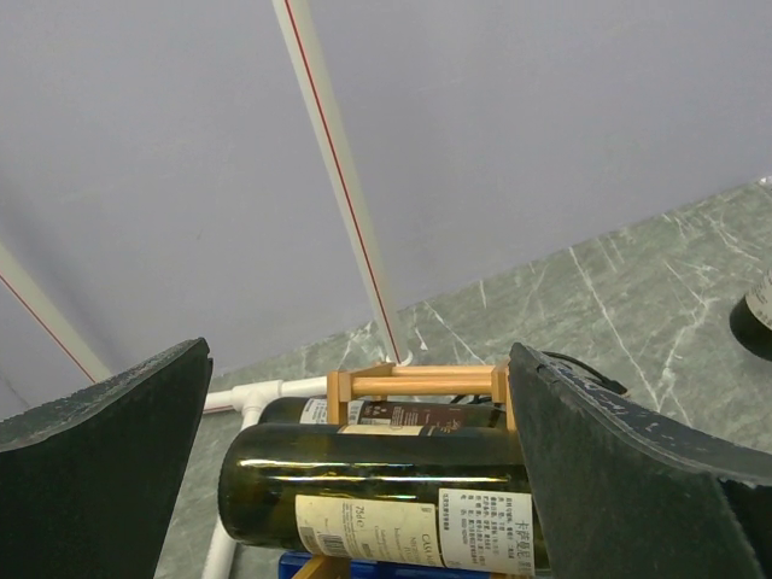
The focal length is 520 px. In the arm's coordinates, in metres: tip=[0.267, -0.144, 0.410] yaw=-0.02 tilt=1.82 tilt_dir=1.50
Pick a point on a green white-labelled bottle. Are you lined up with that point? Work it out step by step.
Green white-labelled bottle: pixel (303, 410)
Where the gripper would land if it went straight down: below the image
Gap right in the image ≈ -0.094 m
Gap up in the image ≈ 0.160 m
Image right, in the arm's axes = (cos(yaw), sin(yaw)) = (cos(-0.02), sin(-0.02)) = (1.000, -0.020)
Image up, in the arm's axes = (-sin(yaw), cos(yaw)) = (0.020, 1.000)
Move = gap right * image right + gap up * image up = -0.094 * (1.000, -0.020) + 0.160 * (0.020, 1.000) = (-0.091, 0.162) m
New position = tip + move = (0.267, -0.144) + (-0.091, 0.162) = (0.176, 0.018) m
Length of the move = sqrt((-0.091)^2 + 0.162^2) = 0.186 m
Lined up (within 0.02 m)? 0.186 >= 0.02, so no
